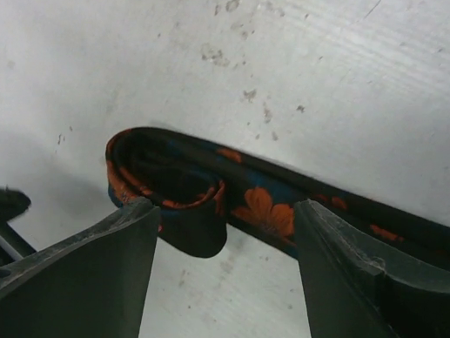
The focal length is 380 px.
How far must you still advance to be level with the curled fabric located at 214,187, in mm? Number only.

45

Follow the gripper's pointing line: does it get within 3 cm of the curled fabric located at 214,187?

No.

